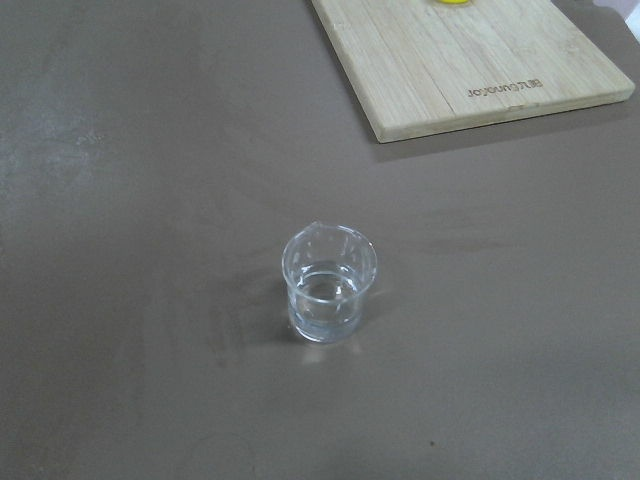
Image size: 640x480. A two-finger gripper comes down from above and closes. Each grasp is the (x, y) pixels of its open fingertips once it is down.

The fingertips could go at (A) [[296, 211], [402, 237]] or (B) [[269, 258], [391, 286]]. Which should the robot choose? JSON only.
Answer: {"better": "B", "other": "slips"}

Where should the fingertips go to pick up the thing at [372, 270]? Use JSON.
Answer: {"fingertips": [[270, 260], [390, 279]]}

